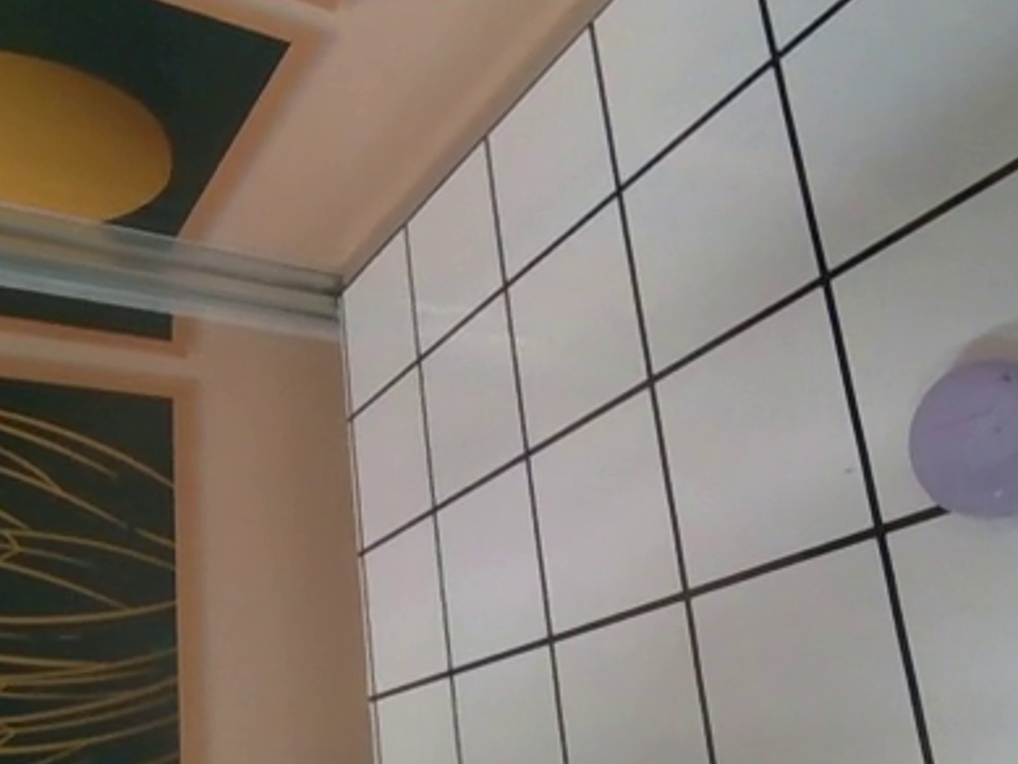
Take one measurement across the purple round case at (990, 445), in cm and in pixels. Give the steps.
True size ≈ 4.8 cm
Opposite edges: (990, 362), (990, 516)
Apparent size = 516 - 362 = 154 px
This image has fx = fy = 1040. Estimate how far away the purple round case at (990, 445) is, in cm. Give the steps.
Depth = focal length · true size / apparent size = 1040 · 4.8 / 154 = 32.4 cm
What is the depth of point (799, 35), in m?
0.408
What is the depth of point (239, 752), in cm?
70.6
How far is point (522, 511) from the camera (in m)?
0.557
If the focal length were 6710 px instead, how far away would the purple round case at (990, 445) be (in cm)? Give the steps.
Depth = focal length · true size / apparent size = 6710 · 4.8 / 154 = 209.1 cm
